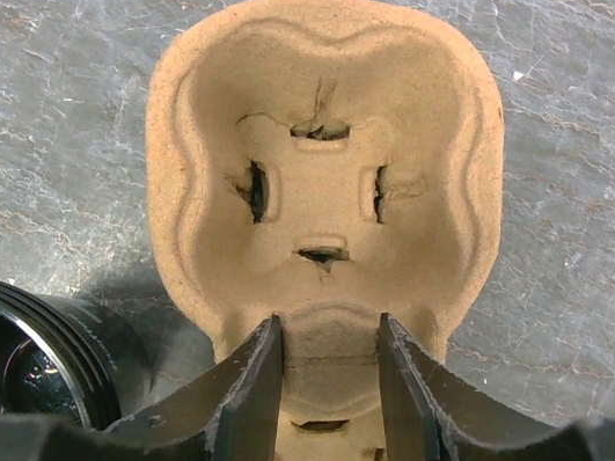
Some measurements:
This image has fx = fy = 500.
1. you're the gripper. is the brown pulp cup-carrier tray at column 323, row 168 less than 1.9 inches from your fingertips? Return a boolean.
false
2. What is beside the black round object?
A brown molded pulp tray is next to it, on the gray surface.
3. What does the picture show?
Two dark gripper fingers are at a brown molded pulp tray with torn slots, on a gray marbled surface with a shiny black round object at the left.
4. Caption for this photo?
Gripper over a pulp cup carrier
